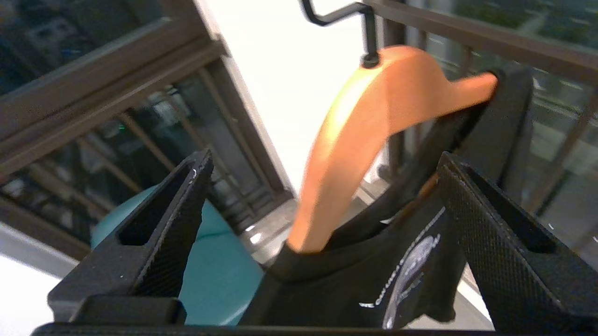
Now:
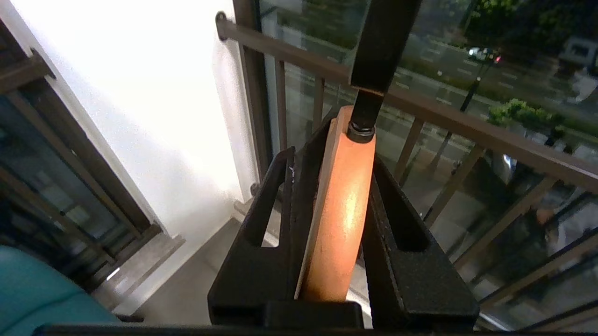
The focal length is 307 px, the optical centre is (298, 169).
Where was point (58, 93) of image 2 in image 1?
[228, 69]
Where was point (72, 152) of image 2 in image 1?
[233, 120]
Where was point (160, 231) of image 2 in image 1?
[291, 197]
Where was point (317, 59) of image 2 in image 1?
[467, 24]
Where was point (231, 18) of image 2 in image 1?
out of view
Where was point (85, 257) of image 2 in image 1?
[235, 208]
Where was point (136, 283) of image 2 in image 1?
[269, 237]
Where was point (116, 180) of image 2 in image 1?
[262, 146]
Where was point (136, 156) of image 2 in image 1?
[280, 125]
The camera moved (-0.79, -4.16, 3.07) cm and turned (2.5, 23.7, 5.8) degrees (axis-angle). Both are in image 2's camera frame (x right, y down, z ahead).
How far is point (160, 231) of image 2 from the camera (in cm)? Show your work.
Match in image 1: (291, 197)
Lens distortion: small
With the camera's turn undone = (291, 197) rotated by (-2.5, -23.7, -5.8) degrees = (159, 222)
Shift in y = 222 - 231 = -9 px, too small to triangulate
Depth by eye: about 141.9 cm
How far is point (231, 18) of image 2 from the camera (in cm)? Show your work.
Match in image 1: out of view, so can't triangulate
Depth by eye: about 96.4 cm
